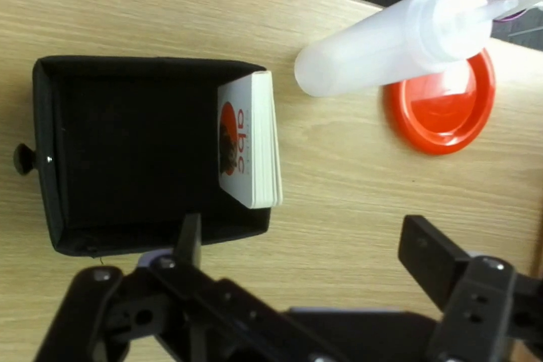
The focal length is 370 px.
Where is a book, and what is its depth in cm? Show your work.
Position in the image: (248, 145)
Opposite edges: (241, 78), (252, 208)
Apparent size = √((252 - 241)² + (208 - 78)²) = 130 px
Physical size ≈ 9.2 cm
Distance = focal length · physical size / apparent size = 370 · 9.2 / 130 = 26.2 cm
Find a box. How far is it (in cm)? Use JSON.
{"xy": [123, 159], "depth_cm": 32.6}
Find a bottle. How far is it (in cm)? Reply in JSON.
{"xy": [425, 34], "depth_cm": 21.9}
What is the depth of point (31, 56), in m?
0.299
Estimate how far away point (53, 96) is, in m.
0.297
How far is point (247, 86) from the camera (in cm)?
24.8
